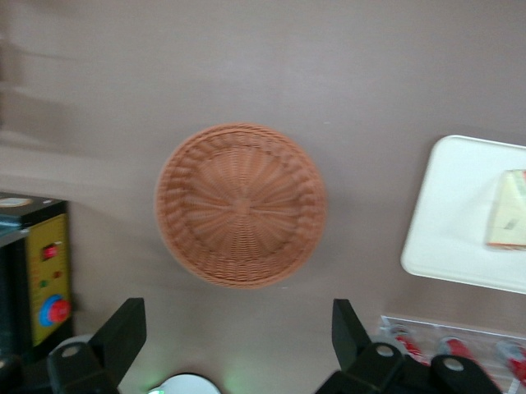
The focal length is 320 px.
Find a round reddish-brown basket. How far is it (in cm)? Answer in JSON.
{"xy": [242, 201], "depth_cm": 59.4}
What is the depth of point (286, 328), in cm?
66.4
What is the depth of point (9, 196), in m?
0.609
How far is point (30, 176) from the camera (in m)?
0.620
